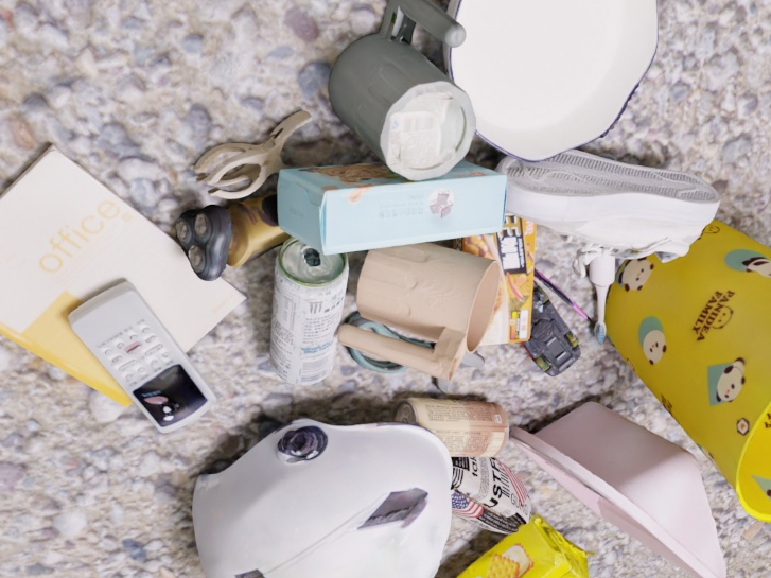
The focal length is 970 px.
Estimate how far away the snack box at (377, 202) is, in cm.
77.1
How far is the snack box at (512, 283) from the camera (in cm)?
89.8
